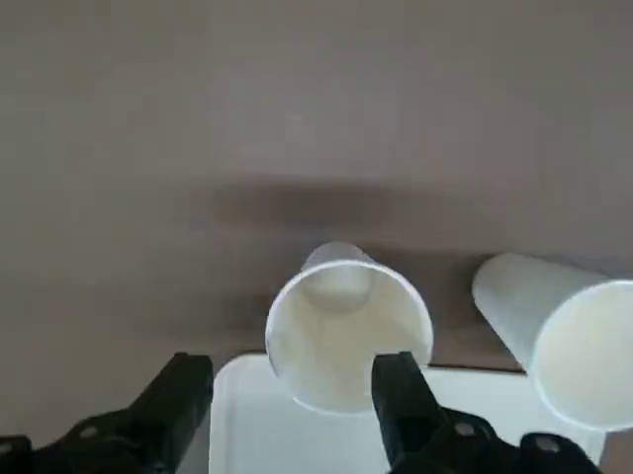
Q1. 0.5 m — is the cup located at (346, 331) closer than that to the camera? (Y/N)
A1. Y

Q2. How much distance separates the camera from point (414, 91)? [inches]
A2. approximately 10.2 in

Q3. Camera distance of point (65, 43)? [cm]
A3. approximately 25.0 cm

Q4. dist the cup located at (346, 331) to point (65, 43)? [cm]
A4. approximately 26.6 cm

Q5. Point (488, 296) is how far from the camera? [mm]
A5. approximately 250 mm

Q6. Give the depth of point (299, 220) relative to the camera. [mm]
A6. approximately 274 mm

